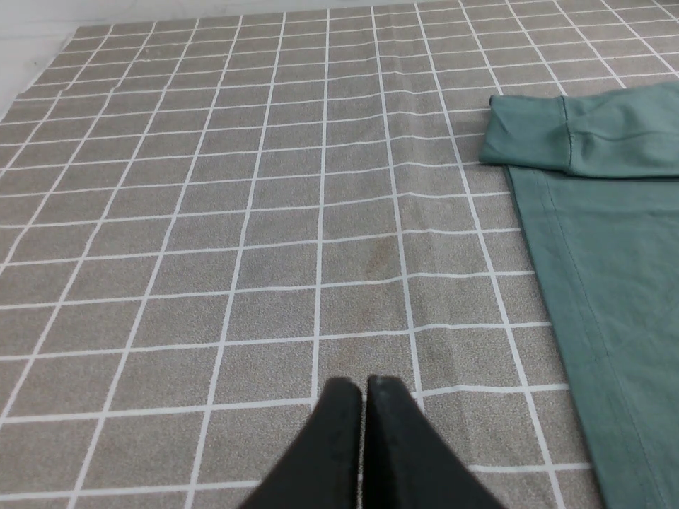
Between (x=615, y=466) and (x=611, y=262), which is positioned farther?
(x=611, y=262)

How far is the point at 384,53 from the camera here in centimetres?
59.1

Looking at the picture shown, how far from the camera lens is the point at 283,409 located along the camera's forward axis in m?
0.28

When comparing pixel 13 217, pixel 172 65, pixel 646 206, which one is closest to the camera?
pixel 646 206

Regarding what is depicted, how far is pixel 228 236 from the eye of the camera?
0.39m

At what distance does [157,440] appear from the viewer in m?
0.27

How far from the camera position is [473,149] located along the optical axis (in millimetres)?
443

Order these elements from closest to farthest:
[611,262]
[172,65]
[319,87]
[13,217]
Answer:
[611,262], [13,217], [319,87], [172,65]

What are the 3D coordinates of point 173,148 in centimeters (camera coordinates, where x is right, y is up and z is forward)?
(-12.4, 7.9, 48.0)

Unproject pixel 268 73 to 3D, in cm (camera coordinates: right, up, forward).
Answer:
(-6.4, 16.3, 57.8)

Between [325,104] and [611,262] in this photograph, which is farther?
[325,104]

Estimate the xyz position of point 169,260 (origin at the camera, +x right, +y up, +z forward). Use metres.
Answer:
(-0.099, -0.004, 0.373)

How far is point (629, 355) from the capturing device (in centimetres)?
28.8

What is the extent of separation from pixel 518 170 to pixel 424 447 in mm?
354

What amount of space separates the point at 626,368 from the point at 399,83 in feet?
1.09

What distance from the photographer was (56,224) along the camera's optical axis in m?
0.41

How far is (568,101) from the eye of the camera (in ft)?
1.53

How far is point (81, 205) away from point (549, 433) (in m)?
0.32

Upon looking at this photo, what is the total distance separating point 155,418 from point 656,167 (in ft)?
1.08

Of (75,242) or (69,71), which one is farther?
(69,71)

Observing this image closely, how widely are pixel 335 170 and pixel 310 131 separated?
0.06 meters

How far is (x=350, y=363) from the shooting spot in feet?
0.98

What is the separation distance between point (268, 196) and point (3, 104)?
30.5 cm
